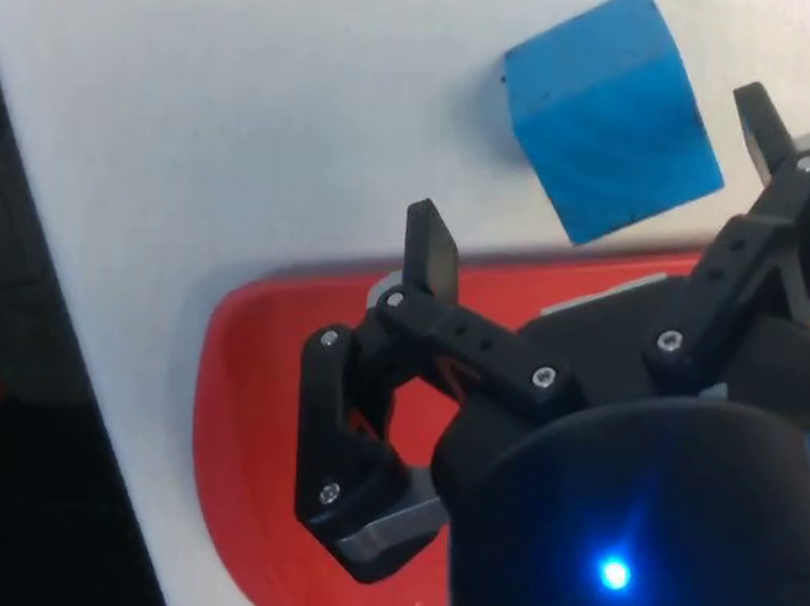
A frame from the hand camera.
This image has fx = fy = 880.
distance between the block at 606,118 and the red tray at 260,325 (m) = 0.16
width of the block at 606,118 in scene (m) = 0.05
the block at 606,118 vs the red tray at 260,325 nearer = block
